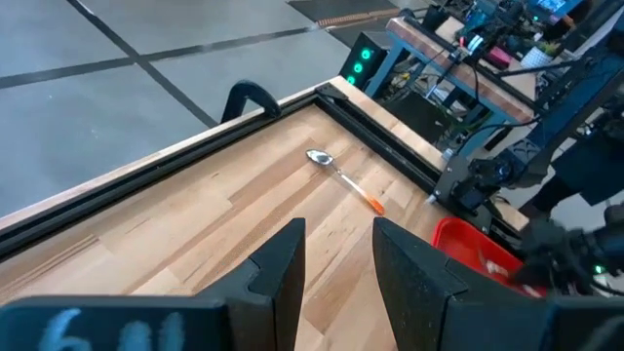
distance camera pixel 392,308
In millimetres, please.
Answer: 87
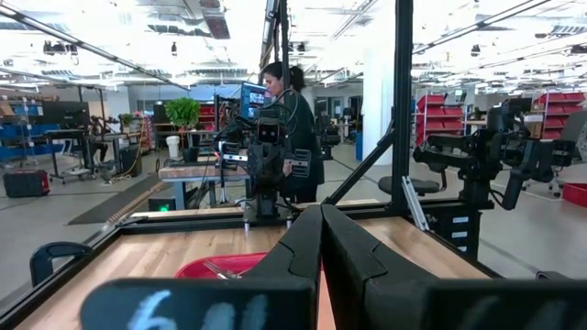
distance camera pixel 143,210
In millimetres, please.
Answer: 3632
